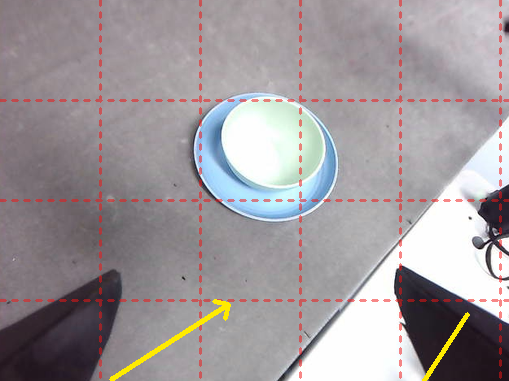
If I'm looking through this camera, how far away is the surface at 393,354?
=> Approximately 44.6 centimetres.
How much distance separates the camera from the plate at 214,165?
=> Approximately 50.5 centimetres.
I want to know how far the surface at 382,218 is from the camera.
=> Approximately 52.3 centimetres.
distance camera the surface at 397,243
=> Approximately 51.4 centimetres.
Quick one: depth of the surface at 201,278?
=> Approximately 44.4 centimetres.
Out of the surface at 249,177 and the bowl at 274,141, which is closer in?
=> The surface at 249,177.
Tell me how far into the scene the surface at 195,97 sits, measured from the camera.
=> Approximately 55.7 centimetres.
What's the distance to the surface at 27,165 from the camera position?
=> Approximately 46.8 centimetres.
